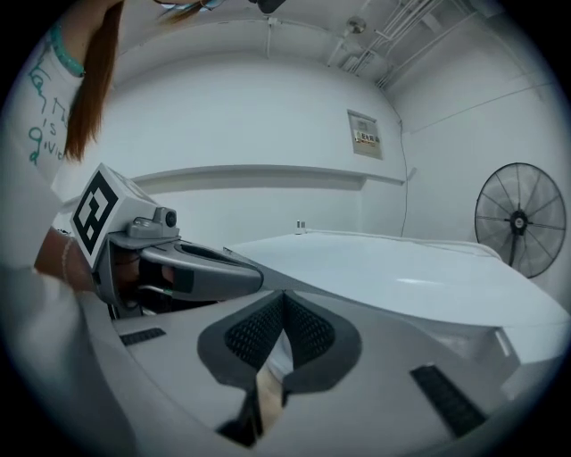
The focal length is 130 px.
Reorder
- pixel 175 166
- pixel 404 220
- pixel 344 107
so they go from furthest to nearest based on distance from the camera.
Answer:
pixel 404 220
pixel 344 107
pixel 175 166

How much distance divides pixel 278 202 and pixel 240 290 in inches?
45.08

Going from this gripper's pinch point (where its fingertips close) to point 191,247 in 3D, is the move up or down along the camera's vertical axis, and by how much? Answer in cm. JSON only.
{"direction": "up", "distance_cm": 2.8}

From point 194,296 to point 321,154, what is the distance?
1.297 m

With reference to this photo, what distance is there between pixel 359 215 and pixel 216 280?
1.569 meters

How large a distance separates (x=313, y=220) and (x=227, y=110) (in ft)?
4.269

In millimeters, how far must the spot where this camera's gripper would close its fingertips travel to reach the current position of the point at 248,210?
1135

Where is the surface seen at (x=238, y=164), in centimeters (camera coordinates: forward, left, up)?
(98.7, 37.9, 49.1)

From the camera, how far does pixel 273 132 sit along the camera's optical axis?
1015mm

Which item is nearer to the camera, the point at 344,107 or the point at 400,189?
the point at 344,107

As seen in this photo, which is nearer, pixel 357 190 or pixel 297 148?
pixel 297 148

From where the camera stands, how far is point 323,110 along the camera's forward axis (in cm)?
107.8

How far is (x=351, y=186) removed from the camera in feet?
4.411

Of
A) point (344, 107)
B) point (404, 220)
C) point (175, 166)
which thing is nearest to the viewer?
point (175, 166)

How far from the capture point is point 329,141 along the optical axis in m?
1.114

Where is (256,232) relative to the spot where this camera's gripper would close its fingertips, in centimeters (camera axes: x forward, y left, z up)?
(109.6, 26.3, -0.4)

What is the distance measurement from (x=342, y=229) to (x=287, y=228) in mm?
585

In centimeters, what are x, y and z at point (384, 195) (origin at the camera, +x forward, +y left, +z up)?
(131.1, -111.7, 34.4)

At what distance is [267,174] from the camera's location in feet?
3.867

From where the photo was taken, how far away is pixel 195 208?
1.082 meters

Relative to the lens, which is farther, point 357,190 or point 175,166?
point 357,190

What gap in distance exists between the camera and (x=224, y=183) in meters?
1.115

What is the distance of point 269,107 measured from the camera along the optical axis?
0.985m

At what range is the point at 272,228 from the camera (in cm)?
122.6

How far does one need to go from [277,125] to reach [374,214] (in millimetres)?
1308

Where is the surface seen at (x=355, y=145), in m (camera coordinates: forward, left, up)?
(1.191, -0.718, 0.834)

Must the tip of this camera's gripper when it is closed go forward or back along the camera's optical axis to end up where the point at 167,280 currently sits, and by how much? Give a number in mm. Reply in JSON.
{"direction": "back", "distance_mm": 25}
